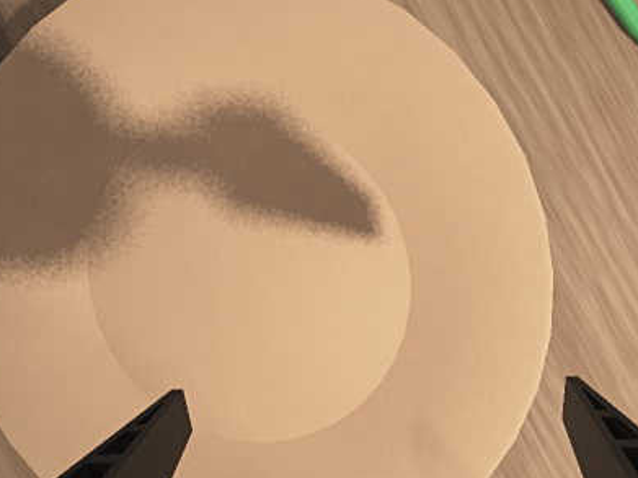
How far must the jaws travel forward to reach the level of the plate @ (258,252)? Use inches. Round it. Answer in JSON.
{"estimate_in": 3}
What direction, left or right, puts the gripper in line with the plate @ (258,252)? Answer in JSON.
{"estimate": "left"}
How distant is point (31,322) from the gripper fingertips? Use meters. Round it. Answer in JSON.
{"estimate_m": 0.17}
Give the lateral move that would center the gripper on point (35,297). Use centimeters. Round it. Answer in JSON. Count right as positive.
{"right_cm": -15}
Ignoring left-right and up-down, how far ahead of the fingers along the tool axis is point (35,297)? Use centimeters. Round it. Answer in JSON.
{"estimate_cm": 9}
